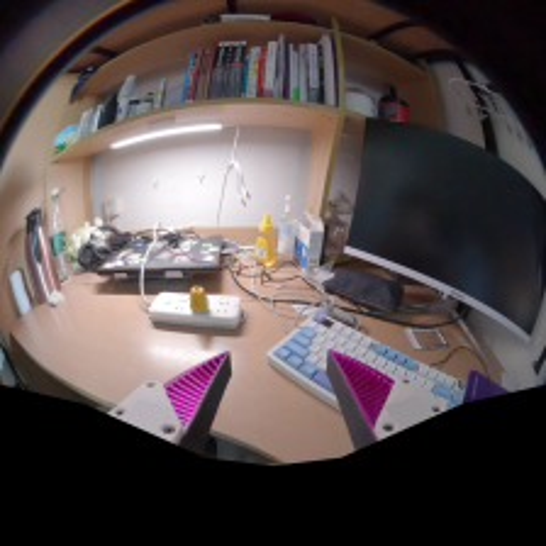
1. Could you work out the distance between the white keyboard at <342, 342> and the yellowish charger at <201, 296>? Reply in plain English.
Roughly 9.5 in.
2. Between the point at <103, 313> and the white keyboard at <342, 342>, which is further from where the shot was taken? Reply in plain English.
I'd go with the point at <103, 313>.
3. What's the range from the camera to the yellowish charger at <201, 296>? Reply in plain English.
13.6 in, roughly.
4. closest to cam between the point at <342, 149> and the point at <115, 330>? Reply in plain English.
The point at <115, 330> is closer.
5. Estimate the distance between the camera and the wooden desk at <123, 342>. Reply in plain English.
That's 11.7 in.
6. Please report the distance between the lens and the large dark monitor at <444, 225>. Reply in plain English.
I'd say 12.7 in.
